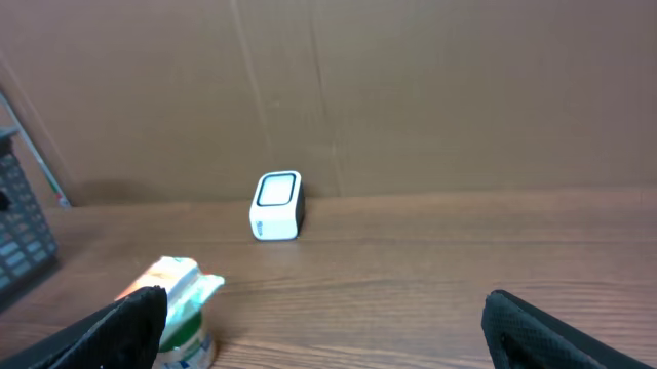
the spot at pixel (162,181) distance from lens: 33.9in.
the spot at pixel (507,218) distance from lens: 22.5in.
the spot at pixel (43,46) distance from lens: 29.7in.
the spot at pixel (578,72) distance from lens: 21.1in.
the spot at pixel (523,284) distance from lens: 17.4in.
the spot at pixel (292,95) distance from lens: 26.3in.
